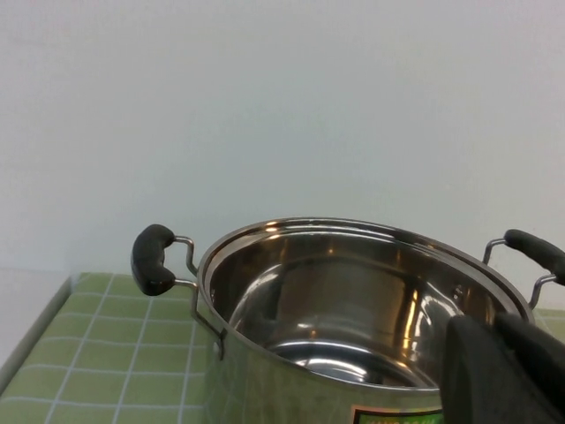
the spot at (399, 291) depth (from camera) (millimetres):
479
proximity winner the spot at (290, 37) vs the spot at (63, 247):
spot at (290, 37)
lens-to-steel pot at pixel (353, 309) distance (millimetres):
492
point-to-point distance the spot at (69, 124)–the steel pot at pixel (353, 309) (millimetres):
338
